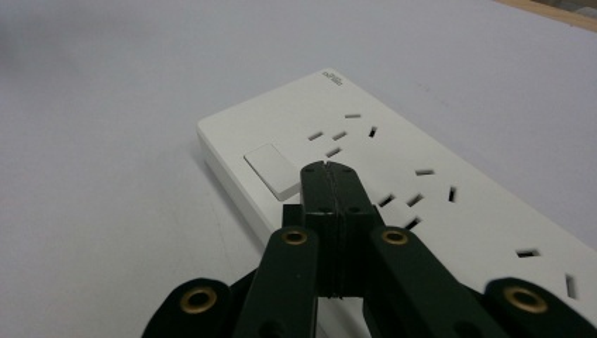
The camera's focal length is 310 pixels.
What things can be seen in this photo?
A white power strip with a switch, a black gripper, and a pale tabletop
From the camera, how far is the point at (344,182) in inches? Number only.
3.5
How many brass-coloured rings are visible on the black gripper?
Four
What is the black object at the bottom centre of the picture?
A robot gripper
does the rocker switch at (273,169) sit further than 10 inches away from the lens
No.
